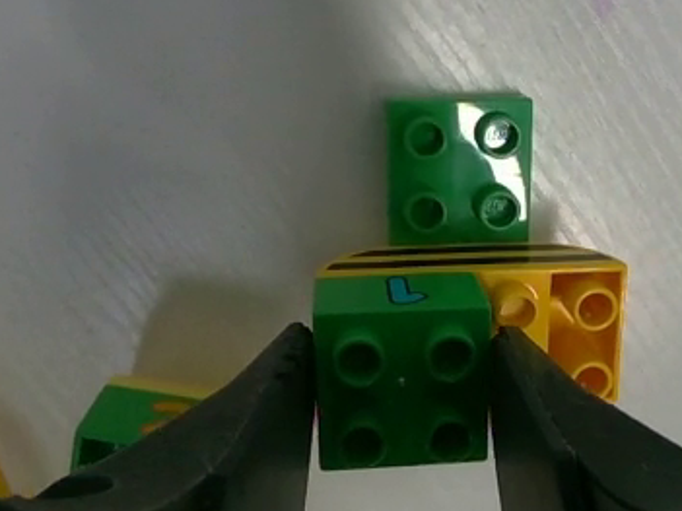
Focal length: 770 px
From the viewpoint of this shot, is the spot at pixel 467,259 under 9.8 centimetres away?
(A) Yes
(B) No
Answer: (B) No
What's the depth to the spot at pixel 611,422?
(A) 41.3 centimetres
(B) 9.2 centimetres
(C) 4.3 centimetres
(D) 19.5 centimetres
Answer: (B) 9.2 centimetres
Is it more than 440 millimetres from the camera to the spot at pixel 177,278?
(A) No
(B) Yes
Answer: (A) No
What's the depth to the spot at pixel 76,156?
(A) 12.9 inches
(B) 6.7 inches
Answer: (B) 6.7 inches
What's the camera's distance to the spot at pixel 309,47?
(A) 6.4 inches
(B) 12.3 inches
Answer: (A) 6.4 inches
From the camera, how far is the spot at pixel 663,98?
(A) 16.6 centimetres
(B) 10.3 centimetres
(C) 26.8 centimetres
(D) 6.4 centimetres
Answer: (A) 16.6 centimetres
